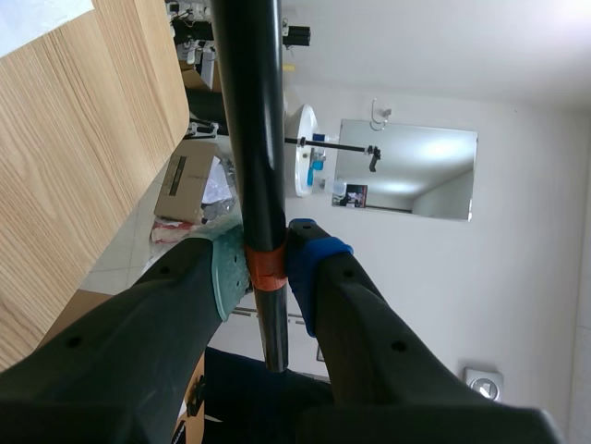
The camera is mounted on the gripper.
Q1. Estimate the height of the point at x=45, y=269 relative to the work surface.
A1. 0.0 centimeters

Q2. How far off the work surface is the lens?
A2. 28.8 centimeters

